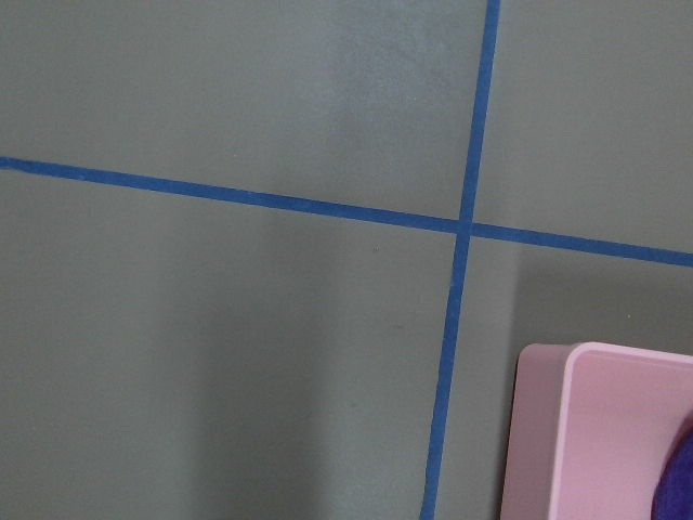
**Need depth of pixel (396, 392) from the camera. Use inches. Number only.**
14.2

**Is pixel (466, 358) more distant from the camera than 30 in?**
nope

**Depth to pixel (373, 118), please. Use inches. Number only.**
14.8

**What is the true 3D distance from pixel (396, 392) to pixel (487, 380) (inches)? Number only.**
2.6

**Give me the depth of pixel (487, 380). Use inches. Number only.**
14.2

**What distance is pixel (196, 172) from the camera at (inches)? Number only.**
14.8

